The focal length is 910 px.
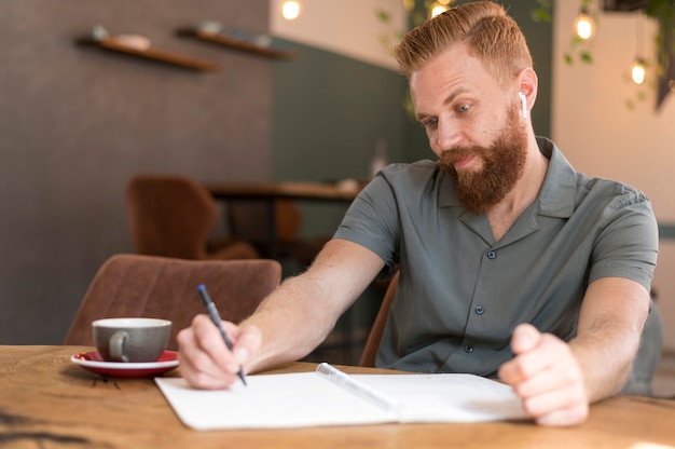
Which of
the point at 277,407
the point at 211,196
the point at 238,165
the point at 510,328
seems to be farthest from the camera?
the point at 238,165

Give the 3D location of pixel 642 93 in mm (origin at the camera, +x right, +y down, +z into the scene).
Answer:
(2248, -967, 6727)

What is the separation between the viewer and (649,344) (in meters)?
2.70

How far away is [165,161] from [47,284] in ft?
3.59

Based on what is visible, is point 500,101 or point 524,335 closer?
point 524,335

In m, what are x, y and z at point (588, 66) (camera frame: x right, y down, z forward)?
(1.95, -1.23, 7.08)

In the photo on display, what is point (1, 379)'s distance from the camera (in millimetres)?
1210

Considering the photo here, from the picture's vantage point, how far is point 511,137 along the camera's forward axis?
67.3 inches

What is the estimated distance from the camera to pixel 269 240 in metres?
4.99

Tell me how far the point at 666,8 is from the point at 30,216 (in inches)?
180

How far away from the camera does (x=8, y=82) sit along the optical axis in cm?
442

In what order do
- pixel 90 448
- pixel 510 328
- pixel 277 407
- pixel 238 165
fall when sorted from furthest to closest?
pixel 238 165 > pixel 510 328 > pixel 277 407 > pixel 90 448

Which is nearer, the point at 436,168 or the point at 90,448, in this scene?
the point at 90,448

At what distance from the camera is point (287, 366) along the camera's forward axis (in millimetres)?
1396

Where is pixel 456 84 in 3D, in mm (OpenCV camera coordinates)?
(219, -257, 1676)

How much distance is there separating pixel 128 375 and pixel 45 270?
3667 millimetres

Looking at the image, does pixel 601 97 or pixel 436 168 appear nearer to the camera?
pixel 436 168

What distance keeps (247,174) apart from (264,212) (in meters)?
0.40

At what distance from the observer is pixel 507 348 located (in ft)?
5.32

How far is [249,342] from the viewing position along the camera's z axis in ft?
3.96

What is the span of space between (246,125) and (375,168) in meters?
0.93

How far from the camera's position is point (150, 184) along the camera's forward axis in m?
4.39

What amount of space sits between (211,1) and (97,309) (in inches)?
163
